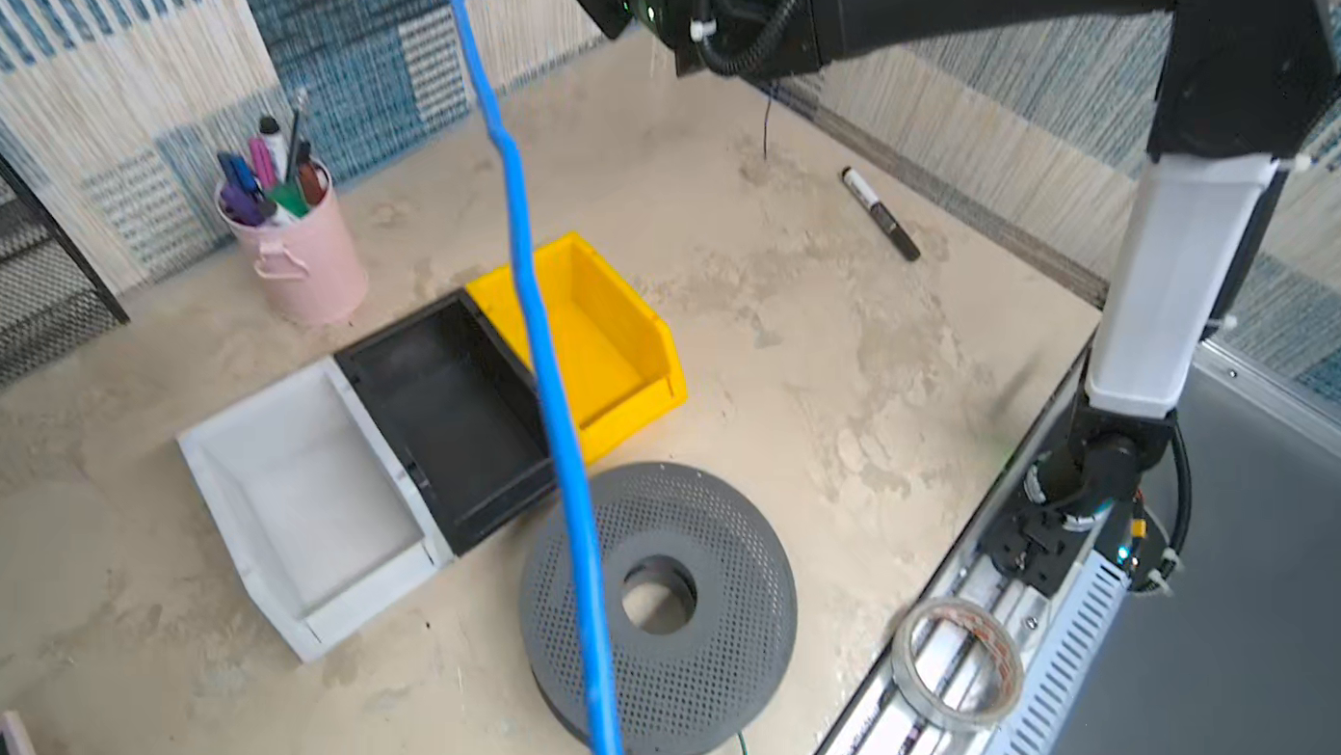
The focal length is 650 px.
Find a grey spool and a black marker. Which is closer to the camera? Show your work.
Grey spool: at (689, 536), depth ≈ 48.9 cm
Black marker: at (850, 175), depth ≈ 80.0 cm
Comparison: 48.9 < 80.0
Closer: grey spool
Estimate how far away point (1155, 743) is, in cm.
50.7
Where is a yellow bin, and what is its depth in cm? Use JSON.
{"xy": [618, 360], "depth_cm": 64.2}
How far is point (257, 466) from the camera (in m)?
0.54
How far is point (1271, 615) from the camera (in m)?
0.57
